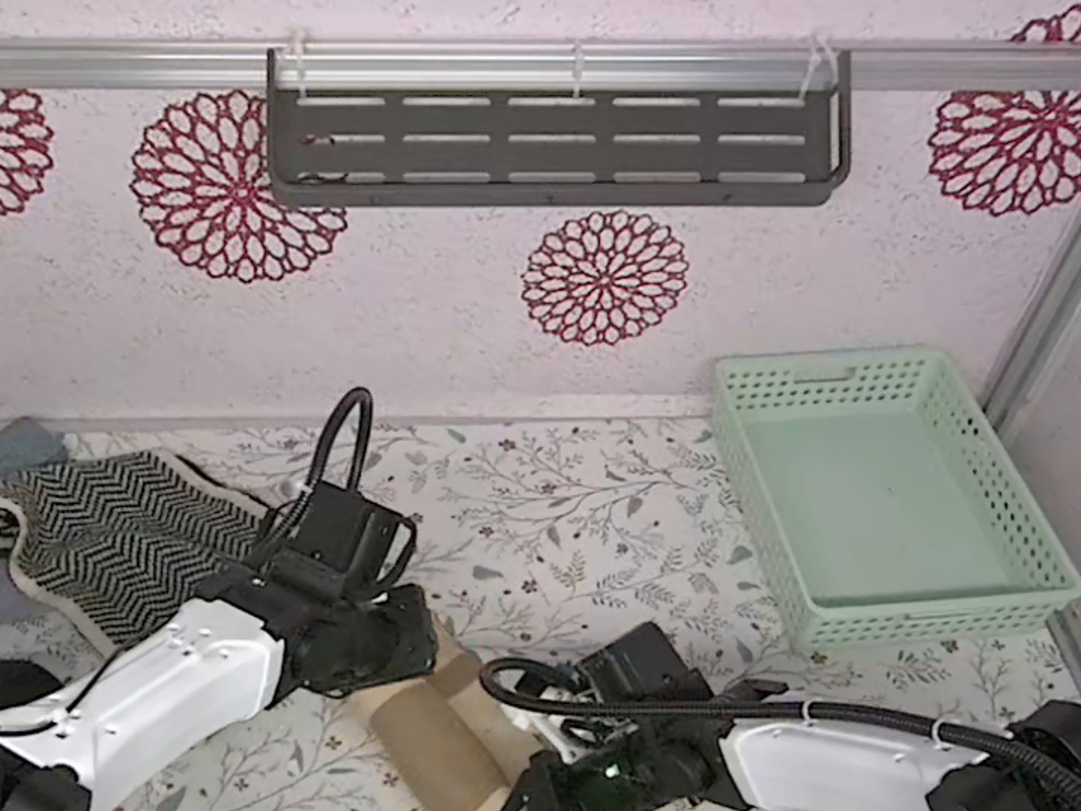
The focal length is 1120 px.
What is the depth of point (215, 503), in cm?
115.0
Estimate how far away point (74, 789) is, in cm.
48.4
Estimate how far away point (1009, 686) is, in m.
1.03
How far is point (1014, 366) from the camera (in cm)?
119.9
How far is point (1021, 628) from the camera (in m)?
1.05
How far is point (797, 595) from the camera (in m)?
1.00
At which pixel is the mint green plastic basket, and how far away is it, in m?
(883, 501), 1.176 m
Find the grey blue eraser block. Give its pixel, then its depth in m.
(24, 446), 1.186 m
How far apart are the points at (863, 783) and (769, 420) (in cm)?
71.0
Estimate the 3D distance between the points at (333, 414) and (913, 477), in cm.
74.8
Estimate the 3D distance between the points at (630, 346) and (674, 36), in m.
0.34
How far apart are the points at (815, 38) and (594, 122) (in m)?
0.20
